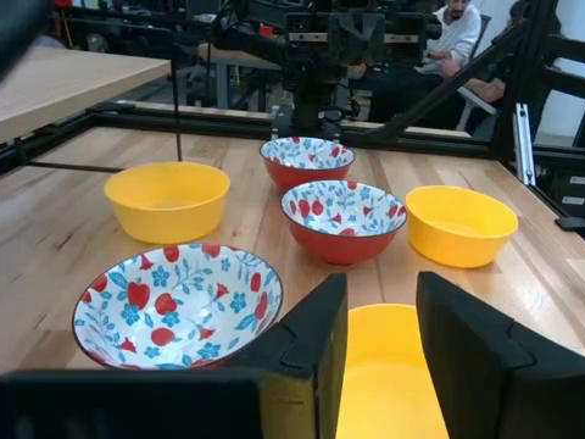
Aligning the TCP with the yellow mini bowl at pixel 389,406 requires a shift to the right.
